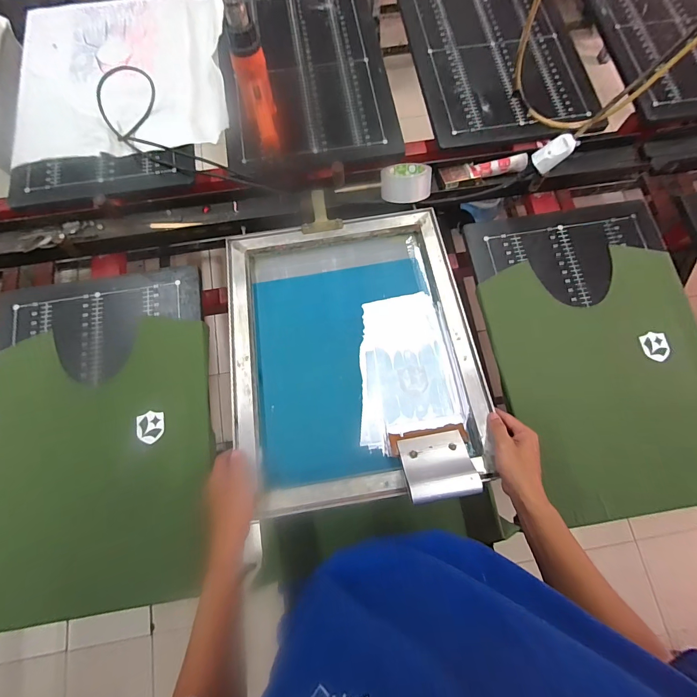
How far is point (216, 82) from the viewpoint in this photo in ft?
2.871

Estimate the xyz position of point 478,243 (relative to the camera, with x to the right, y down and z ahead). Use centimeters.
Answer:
(26.9, -21.8, 73.5)

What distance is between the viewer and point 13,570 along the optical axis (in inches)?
22.41

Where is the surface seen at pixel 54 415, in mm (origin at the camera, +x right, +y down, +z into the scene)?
(-534, 122, 647)

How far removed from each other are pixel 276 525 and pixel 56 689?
1.293m

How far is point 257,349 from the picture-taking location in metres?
0.640

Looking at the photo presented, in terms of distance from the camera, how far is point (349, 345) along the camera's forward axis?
0.646 metres

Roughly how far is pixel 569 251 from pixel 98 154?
1029mm

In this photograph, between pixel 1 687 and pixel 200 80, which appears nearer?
pixel 200 80

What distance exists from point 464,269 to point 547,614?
0.611 m

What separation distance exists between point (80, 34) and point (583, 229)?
1.265 meters

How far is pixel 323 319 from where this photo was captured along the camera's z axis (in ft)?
2.213

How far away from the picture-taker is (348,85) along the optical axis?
0.832m

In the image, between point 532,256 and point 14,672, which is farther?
point 14,672

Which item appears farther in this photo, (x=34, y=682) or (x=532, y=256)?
(x=34, y=682)

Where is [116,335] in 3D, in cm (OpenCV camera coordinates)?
(-45.0, -2.4, 68.8)

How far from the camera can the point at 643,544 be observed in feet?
4.130

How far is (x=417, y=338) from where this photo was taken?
0.637m

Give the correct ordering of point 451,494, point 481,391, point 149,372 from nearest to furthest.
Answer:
point 451,494 → point 481,391 → point 149,372

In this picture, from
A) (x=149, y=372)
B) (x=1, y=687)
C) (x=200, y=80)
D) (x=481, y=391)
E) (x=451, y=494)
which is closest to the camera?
(x=451, y=494)

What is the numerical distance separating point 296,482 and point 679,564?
1.495 meters

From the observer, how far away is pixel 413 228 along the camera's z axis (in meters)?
0.703

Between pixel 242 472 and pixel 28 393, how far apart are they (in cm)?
45.9
